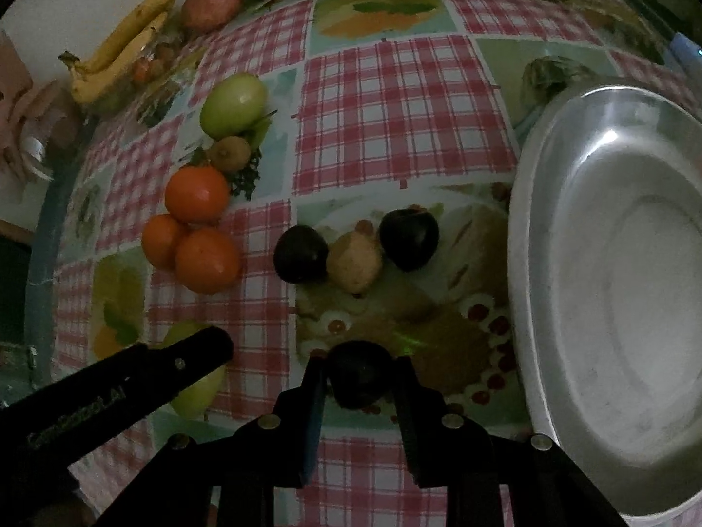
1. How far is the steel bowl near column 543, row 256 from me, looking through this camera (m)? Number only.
0.109
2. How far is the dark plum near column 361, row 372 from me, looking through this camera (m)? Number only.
0.109
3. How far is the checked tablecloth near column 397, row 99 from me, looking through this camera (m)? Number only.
0.150
